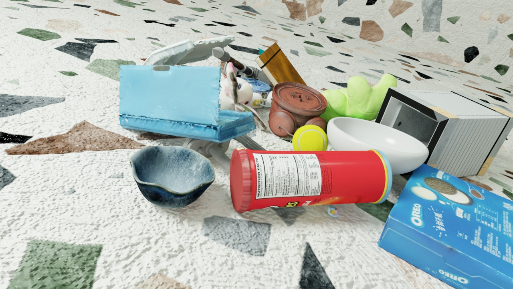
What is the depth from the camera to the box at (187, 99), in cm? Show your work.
Edge pixels: (119, 113), (253, 116)
Physical span parallel to the image plane ≈ 21.3 cm
Apparent span = sqrt((253 - 119)^2 + (116 - 113)^2) = 134 px
Focal length ≈ 370 px
Distance = focal length * physical span / apparent span = 370 * 21.3 / 134 = 58.8 cm
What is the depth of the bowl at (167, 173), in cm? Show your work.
Edge pixels: (133, 176), (215, 176)
Physical span parallel to the image plane ≈ 10.8 cm
Apparent span = 215 - 133 = 82 px
Distance = focal length * physical span / apparent span = 370 * 10.8 / 82 = 48.7 cm
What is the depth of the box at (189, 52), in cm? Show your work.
Edge pixels: (145, 60), (231, 42)
Physical span parallel to the image plane ≈ 19.5 cm
Apparent span = sqrt((231 - 145)^2 + (60 - 42)^2) = 88 px
Distance = focal length * physical span / apparent span = 370 * 19.5 / 88 = 82.0 cm
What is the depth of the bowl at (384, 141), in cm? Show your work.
Edge pixels: (327, 122), (424, 162)
Physical span parallel to the image plane ≈ 18.7 cm
Apparent span = sqrt((424 - 327)^2 + (162 - 122)^2) = 105 px
Distance = focal length * physical span / apparent span = 370 * 18.7 / 105 = 65.9 cm
